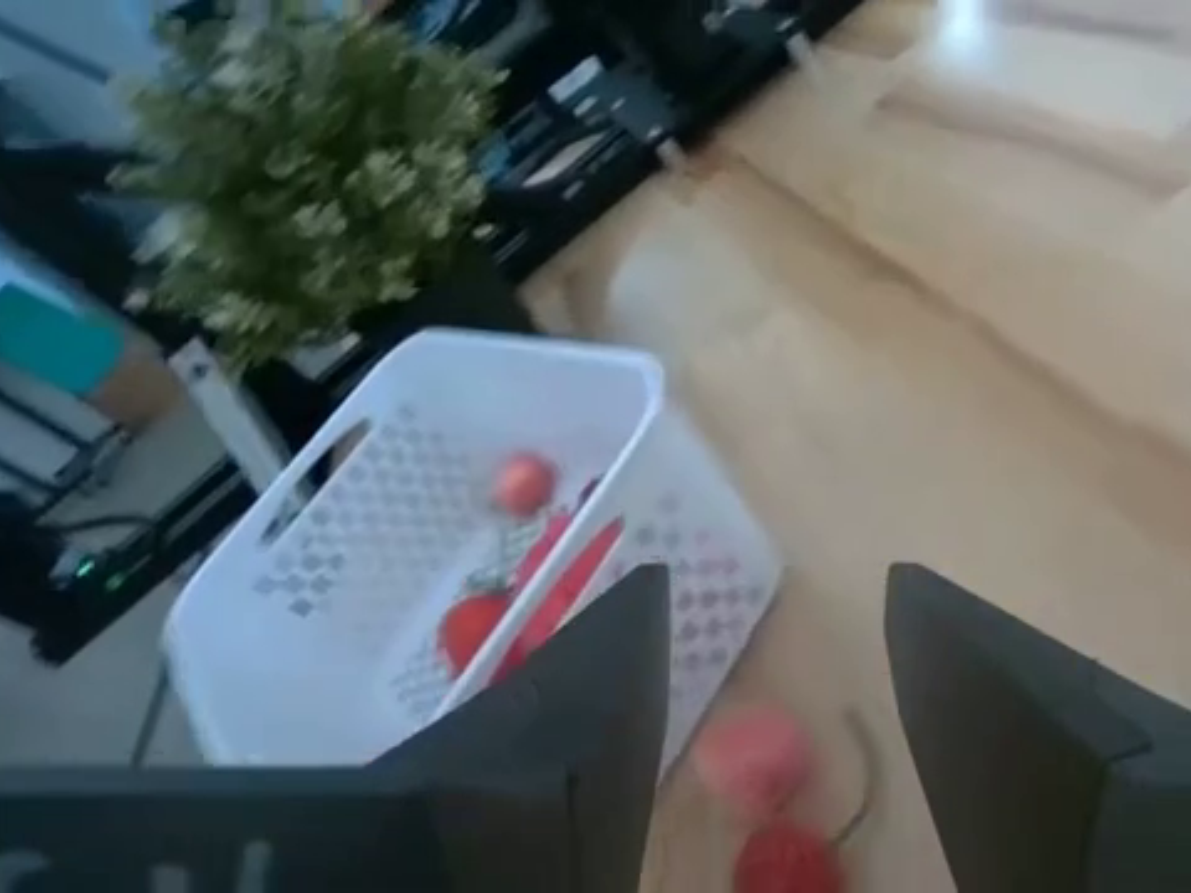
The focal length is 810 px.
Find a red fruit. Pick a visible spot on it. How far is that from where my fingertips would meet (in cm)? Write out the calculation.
Where the fingertips would meet: at (792, 587), depth ≈ 10.9 cm
Red fruit: at (787, 842), depth ≈ 19.0 cm
Forward = object depth - fingertip depth = 19.0 - 10.9 = 8.1 cm
Right of the fingertips ≈ 0.7 cm
Down from the fingertips ≈ 7.4 cm
Distance = √(forward² + right² + down²) = √(8.1² + 0.7² + 7.4²) = 11.0 cm
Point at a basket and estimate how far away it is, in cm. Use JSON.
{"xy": [308, 670], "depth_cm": 28.8}
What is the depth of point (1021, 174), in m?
0.322
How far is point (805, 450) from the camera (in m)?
0.292
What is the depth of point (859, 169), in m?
0.398
